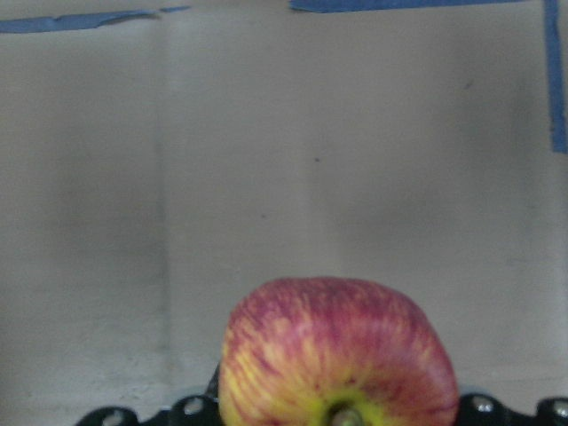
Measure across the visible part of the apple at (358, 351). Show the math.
True size ≈ 6.1 cm
Edges: (222, 351), (445, 351)
Apparent size = 445 - 222 = 223 px
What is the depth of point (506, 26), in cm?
25.6
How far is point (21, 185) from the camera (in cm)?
25.7
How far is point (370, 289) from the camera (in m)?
0.116
